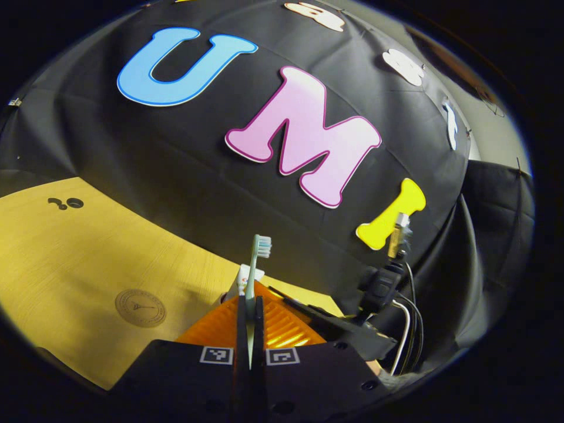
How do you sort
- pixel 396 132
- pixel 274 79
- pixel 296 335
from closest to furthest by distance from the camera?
pixel 296 335
pixel 274 79
pixel 396 132

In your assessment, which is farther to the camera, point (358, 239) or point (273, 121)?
point (358, 239)

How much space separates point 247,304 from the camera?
0.376 feet

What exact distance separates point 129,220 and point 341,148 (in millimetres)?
620

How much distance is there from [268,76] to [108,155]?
0.478 metres

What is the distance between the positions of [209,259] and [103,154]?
46.9cm

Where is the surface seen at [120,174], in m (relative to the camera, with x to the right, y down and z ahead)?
(-0.425, -0.121, 0.358)

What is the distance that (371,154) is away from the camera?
1.606 feet

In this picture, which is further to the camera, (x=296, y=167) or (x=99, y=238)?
(x=296, y=167)

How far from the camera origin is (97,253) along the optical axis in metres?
0.229

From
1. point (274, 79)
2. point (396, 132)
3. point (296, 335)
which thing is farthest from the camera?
point (396, 132)

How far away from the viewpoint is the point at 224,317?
94mm

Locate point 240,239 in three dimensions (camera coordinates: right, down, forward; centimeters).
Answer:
(-11.7, 9.3, 52.0)

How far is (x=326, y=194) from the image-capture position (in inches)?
19.96

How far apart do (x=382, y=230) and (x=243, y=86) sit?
633 mm

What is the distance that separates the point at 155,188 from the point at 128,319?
36.5 centimetres

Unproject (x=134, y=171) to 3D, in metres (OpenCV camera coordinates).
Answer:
(-0.374, -0.125, 0.367)

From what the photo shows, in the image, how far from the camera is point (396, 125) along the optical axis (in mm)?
487

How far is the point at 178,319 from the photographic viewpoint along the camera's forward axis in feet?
0.807

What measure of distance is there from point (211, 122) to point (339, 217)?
453mm

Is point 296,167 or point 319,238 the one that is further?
point 319,238

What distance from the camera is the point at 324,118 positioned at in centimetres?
41.7

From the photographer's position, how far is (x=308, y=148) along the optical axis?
17.44 inches
